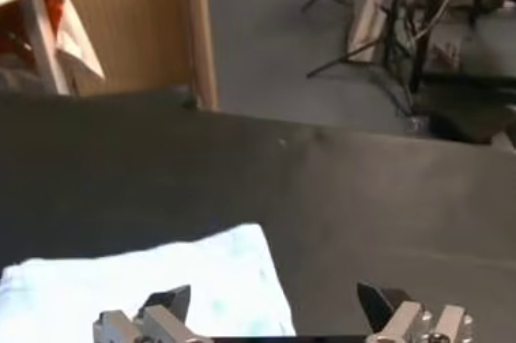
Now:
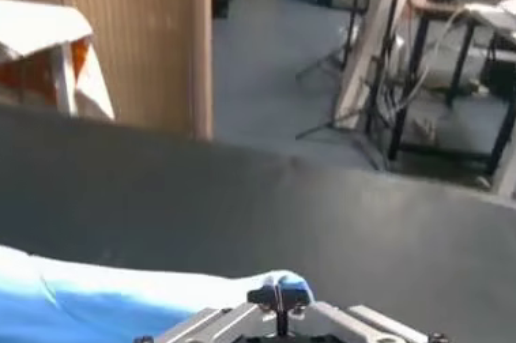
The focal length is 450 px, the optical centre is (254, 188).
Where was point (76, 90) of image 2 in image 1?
[57, 48]
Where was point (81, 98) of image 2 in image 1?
[62, 57]
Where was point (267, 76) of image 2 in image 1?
[271, 10]
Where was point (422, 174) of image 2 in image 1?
[448, 107]
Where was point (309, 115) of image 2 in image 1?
[319, 50]
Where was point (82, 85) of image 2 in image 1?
[62, 41]
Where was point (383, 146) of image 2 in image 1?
[403, 78]
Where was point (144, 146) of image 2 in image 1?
[121, 128]
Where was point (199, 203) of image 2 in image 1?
[195, 210]
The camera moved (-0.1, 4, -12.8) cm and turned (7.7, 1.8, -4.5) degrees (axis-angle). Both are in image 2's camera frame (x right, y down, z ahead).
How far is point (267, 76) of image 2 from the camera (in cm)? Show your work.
Match in image 1: (271, 10)
Lens distortion: small
Without the rotation = (271, 10) rotated by (-7.7, -1.8, 4.5) degrees = (267, 78)
Disparity in y = 78 − 76 = 2 px, too small to triangulate
Depth by eye ≈ 324.3 cm
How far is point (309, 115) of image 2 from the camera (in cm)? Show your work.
Match in image 1: (319, 50)
Lens distortion: small
Without the rotation = (319, 50) rotated by (-7.7, -1.8, 4.5) degrees = (311, 119)
Disparity in y = 119 − 115 = 4 px, too small to triangulate
Depth by eye ≈ 271.4 cm
